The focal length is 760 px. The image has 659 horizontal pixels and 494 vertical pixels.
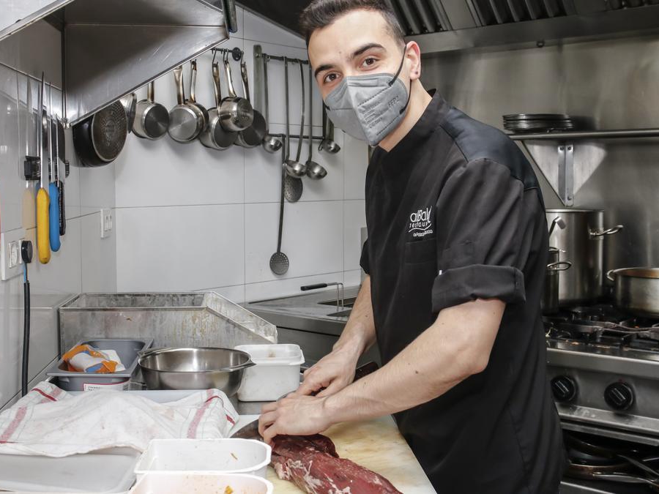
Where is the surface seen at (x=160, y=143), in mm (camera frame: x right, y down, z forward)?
(-619, -379, 2761)

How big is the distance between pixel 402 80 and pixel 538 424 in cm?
69

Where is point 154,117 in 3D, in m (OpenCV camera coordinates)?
(-0.61, -0.45, 2.63)

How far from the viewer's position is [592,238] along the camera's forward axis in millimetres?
2513

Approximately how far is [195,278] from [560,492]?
1509mm

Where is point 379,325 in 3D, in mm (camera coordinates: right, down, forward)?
(103, 162, 1569)

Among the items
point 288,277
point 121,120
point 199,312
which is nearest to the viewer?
point 199,312

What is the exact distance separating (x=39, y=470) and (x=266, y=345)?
28.5 inches

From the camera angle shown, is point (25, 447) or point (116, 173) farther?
point (116, 173)

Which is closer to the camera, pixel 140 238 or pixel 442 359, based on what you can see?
pixel 442 359

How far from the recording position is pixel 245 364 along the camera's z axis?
5.06 ft

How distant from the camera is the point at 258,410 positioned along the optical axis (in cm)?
160

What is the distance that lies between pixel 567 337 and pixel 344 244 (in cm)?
139

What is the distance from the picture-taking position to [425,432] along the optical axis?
4.76 ft

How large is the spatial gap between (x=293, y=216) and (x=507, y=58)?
1.06 meters

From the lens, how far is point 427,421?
145cm

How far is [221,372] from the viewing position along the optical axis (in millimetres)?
1501

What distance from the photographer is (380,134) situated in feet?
4.76

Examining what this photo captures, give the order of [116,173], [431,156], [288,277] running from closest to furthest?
[431,156], [116,173], [288,277]

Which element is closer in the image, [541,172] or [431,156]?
[431,156]

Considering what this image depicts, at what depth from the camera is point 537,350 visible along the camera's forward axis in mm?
1434

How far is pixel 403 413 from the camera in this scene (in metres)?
1.52

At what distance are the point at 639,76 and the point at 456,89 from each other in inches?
28.5
